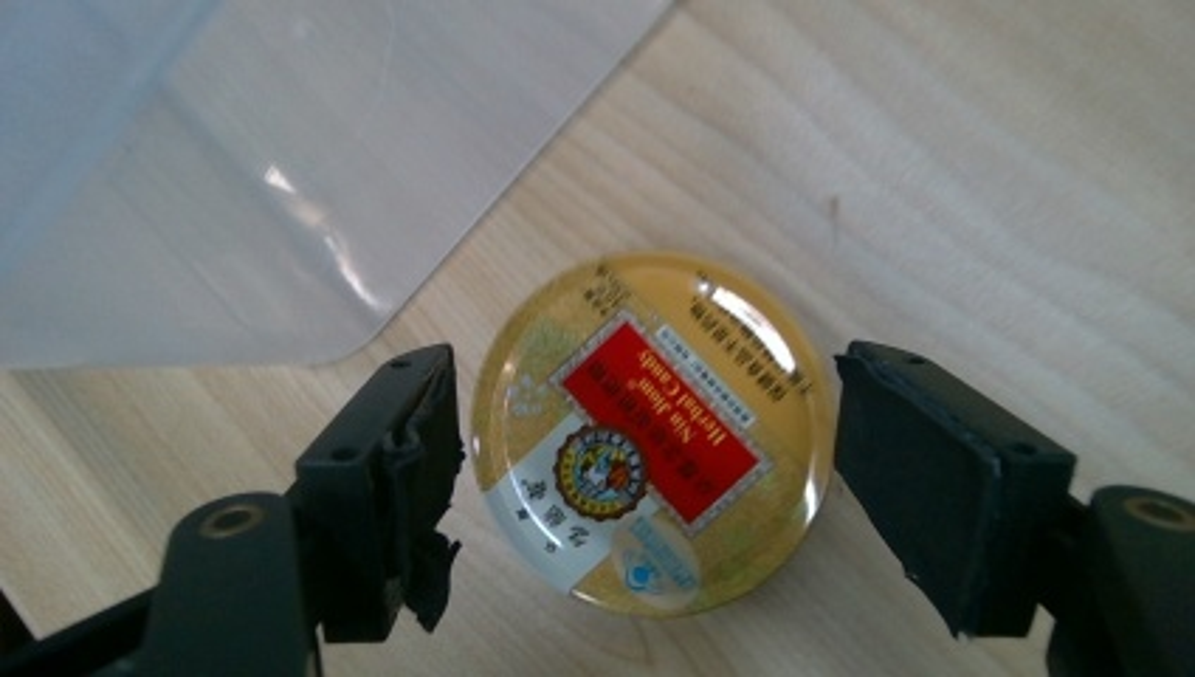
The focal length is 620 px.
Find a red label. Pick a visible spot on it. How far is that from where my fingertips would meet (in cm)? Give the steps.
Where the fingertips would meet: at (644, 374), depth: about 11.2 cm
Red label: at (624, 385), depth: about 11.6 cm
Forward = object depth - fingertip depth = 11.6 - 11.2 = 0.4 cm
Right of the fingertips: about -0.4 cm
Down from the fingertips: about 0.2 cm
Distance = sqrt(forward^2 + right^2 + down^2) = sqrt(0.4^2 + (-0.4)^2 + 0.2^2) = 0.6 cm
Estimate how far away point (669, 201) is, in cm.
14.2
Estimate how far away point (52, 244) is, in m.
0.173
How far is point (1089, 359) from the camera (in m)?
0.124
